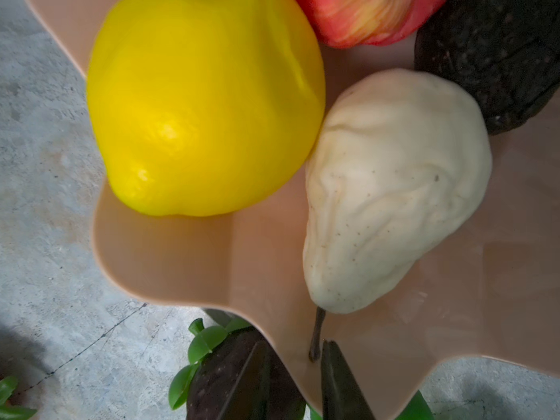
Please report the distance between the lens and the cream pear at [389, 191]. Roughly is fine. 3 in
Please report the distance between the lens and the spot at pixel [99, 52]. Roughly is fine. 3 in
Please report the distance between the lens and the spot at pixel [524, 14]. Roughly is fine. 3 in
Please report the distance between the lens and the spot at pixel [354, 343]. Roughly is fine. 4 in
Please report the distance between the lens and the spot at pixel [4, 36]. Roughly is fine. 6 in
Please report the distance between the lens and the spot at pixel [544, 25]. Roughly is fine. 3 in
